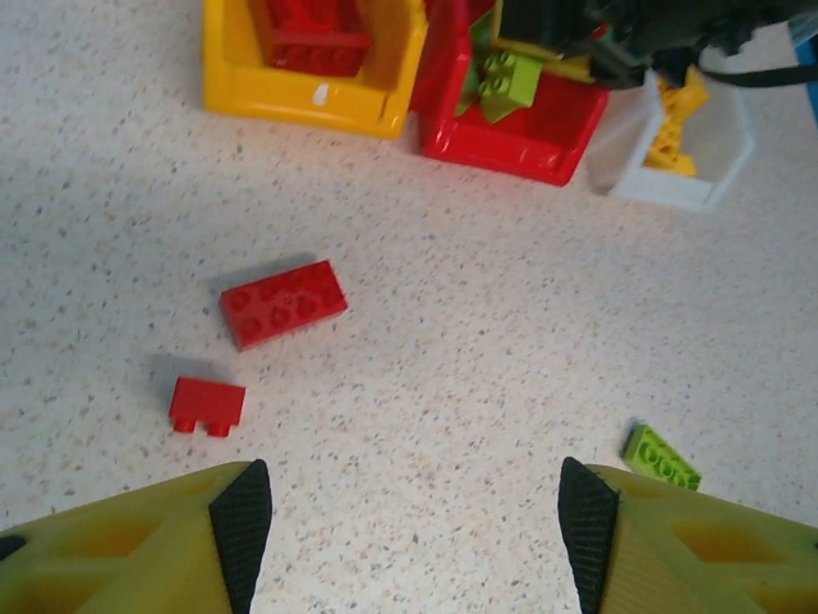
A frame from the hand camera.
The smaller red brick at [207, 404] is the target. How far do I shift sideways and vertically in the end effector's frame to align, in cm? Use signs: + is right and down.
(-9.8, 7.5)

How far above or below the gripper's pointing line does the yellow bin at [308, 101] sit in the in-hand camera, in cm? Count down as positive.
-4.7

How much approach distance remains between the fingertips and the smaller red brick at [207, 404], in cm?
11.8

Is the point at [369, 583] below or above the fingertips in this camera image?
below

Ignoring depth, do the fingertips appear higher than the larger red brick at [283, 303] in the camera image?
no

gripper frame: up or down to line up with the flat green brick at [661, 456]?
down

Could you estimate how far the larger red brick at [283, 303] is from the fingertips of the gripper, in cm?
19.5

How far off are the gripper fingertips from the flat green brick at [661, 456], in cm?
34.4

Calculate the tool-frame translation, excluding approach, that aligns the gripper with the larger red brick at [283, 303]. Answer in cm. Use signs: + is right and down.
(-7.3, 5.0)

